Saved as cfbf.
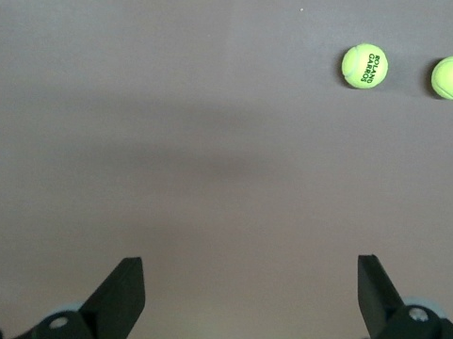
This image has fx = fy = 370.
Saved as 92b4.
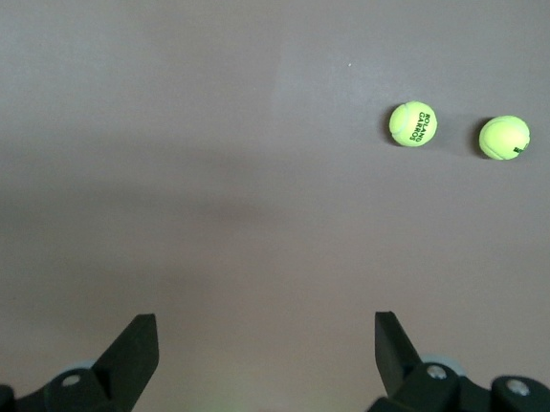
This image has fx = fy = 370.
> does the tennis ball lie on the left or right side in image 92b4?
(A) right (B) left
A
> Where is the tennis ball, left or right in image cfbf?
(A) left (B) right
B
